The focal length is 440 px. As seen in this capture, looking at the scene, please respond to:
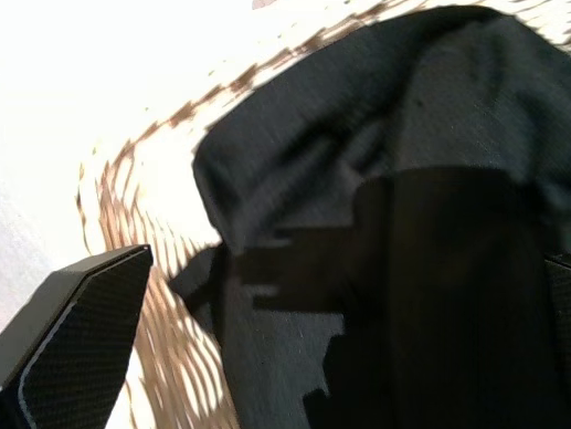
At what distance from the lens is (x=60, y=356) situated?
0.07 meters

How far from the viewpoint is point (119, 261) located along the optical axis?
0.09 meters

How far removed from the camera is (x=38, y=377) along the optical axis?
2.42 inches

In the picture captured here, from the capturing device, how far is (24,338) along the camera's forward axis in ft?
0.21

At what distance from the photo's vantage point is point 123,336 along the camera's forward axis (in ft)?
0.29

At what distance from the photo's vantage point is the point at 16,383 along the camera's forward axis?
57 mm

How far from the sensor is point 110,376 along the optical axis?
8.4 centimetres

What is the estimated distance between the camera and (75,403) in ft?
0.23

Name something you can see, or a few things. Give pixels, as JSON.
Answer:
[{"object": "black garment", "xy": [455, 174]}]
